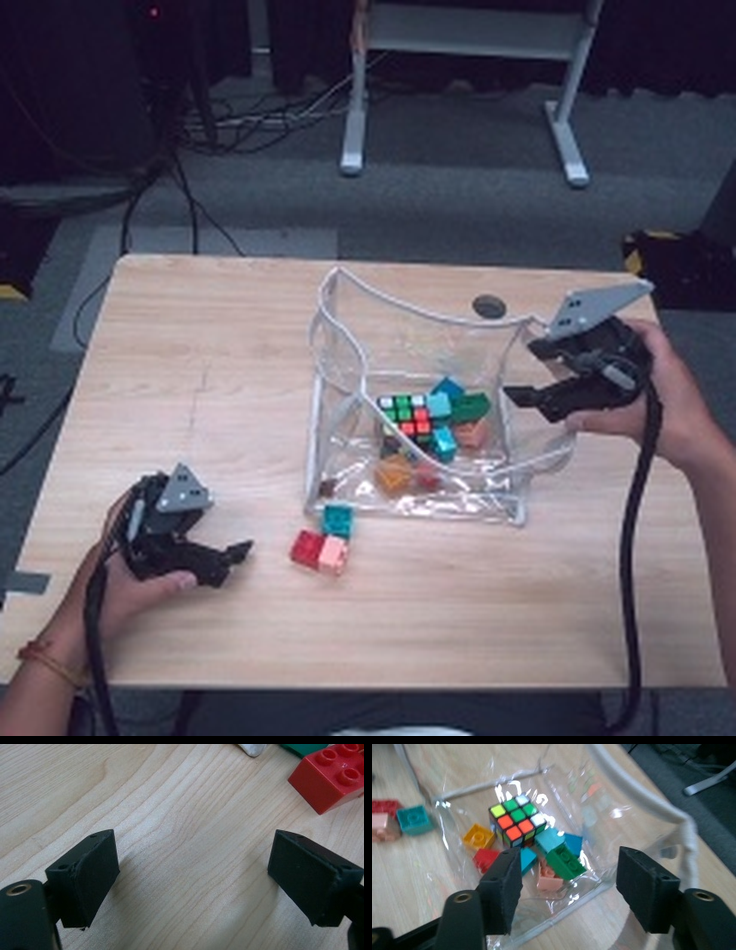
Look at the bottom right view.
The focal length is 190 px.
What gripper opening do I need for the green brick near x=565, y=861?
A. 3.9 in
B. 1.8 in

B. 1.8 in

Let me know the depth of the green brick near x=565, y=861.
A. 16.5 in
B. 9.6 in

B. 9.6 in

